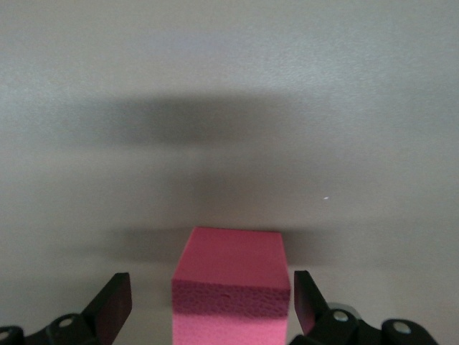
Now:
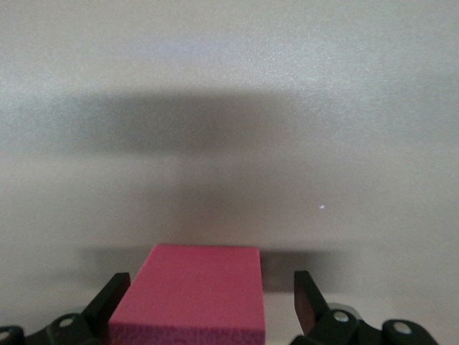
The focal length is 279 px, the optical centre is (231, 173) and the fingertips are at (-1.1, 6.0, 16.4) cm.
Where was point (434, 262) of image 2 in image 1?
[427, 243]
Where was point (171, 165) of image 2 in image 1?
[191, 157]
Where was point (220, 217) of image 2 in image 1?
[237, 202]
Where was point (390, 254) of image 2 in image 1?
[388, 235]
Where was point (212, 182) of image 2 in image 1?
[228, 172]
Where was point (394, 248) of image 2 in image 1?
[391, 230]
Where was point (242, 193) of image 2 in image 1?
[255, 182]
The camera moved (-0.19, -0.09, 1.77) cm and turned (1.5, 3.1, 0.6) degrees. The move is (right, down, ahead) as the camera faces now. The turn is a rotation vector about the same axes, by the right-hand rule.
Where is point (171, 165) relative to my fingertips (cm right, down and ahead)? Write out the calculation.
Match in image 1: (191, 157)
Lens distortion: small
Without the rotation = (191, 157) rotated by (-1.5, -3.1, -0.6) degrees = (175, 165)
Disparity in x = 175 − 171 = 4 px, too small to triangulate
Depth ≈ 14.5 cm
Right of the camera = (x − centre x) × depth ÷ focal length = (171 − 231) × 14.5 ÷ 279 = -3.1 cm
Down from the camera = (y − centre y) × depth ÷ focal length = (165 − 173) × 14.5 ÷ 279 = -0.4 cm
Offset = (right, down, depth) − fingertips = (-3.1, -0.4, 14.5) − (-1.1, 6.0, 16.4) = (-2.0, -6.4, -1.9) cm
Between the fingers? no
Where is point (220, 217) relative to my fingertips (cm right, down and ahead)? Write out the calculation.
Match in image 1: (237, 202)
Lens distortion: small
Without the rotation = (237, 202) rotated by (-1.5, -3.1, -0.6) degrees = (222, 209)
Disparity in y = 209 − 217 = -8 px, too small to triangulate
Depth ≈ 15.1 cm
Right of the camera = (x − centre x) × depth ÷ focal length = (220 − 231) × 15.1 ÷ 279 = -0.6 cm
Down from the camera = (y − centre y) × depth ÷ focal length = (217 − 173) × 15.1 ÷ 279 = 2.4 cm
Offset = (right, down, depth) − fingertips = (-0.6, 2.4, 15.1) − (-1.1, 6.0, 16.4) = (0.5, -3.6, -1.3) cm
Between the fingers? no
